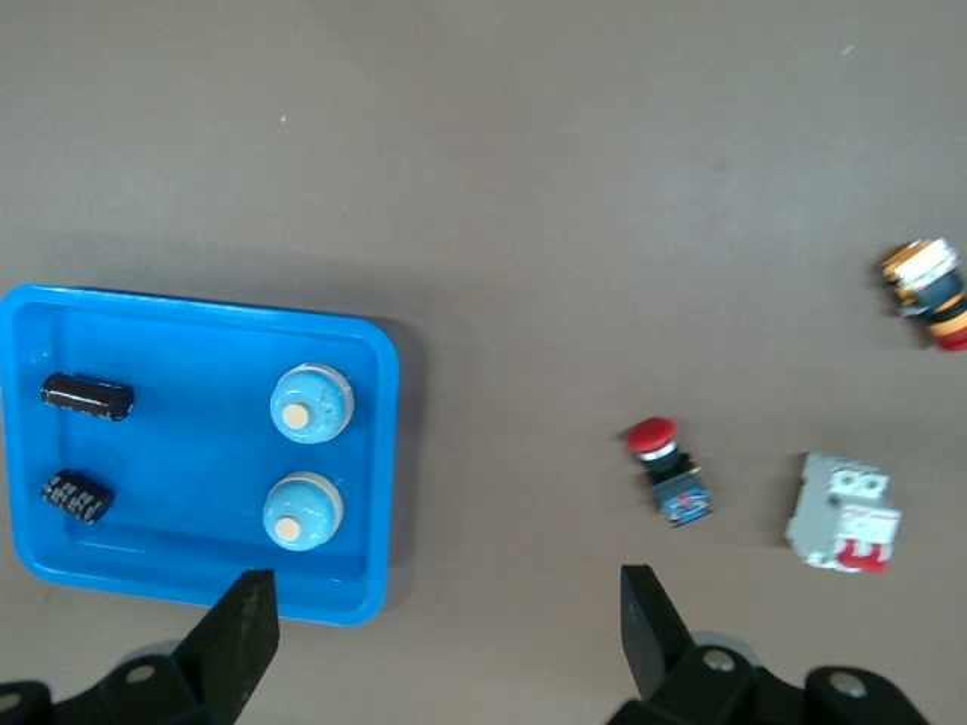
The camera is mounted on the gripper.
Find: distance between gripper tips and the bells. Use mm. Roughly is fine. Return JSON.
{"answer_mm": 336}
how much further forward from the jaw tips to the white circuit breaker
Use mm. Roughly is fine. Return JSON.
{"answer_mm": 226}
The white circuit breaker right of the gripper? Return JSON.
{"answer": true}
